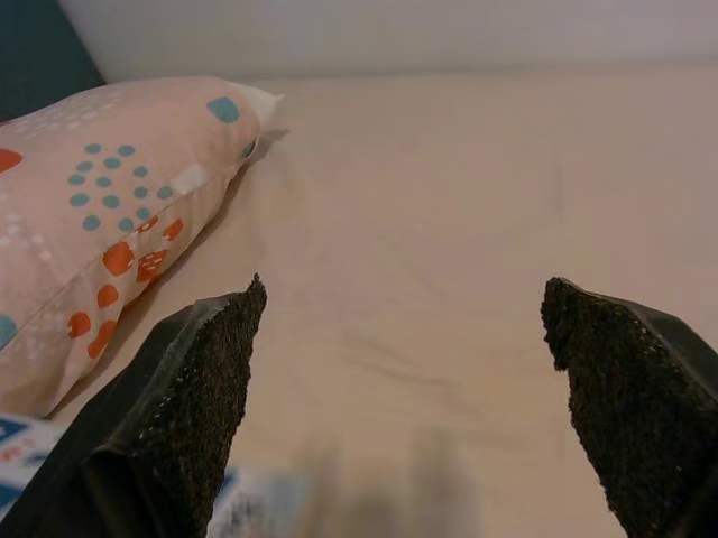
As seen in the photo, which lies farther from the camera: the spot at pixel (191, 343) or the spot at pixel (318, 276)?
the spot at pixel (318, 276)

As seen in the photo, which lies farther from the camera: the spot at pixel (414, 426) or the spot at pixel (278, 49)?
the spot at pixel (278, 49)

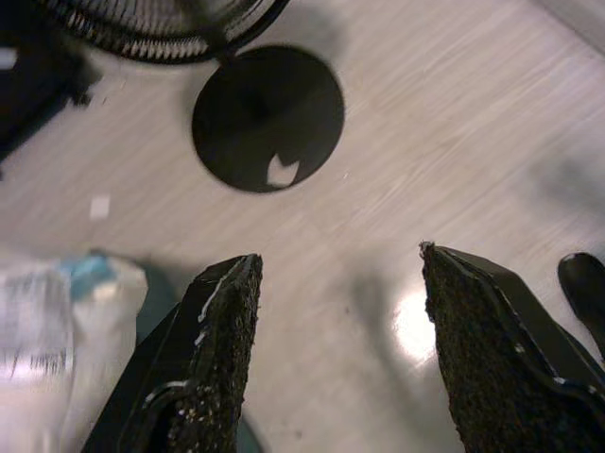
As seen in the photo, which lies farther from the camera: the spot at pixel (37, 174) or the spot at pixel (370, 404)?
the spot at pixel (37, 174)

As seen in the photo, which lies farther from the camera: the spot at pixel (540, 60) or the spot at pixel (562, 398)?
the spot at pixel (540, 60)

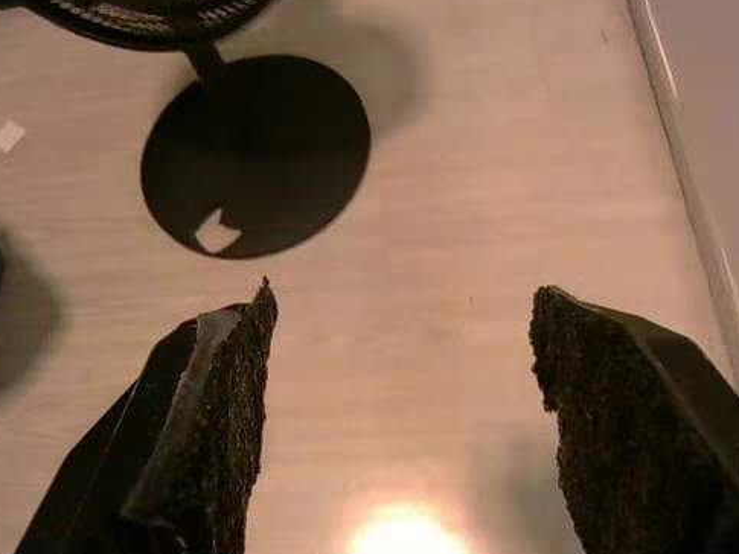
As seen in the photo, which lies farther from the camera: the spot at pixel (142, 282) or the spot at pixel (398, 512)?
the spot at pixel (142, 282)

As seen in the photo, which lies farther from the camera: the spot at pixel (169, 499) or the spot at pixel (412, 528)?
the spot at pixel (412, 528)

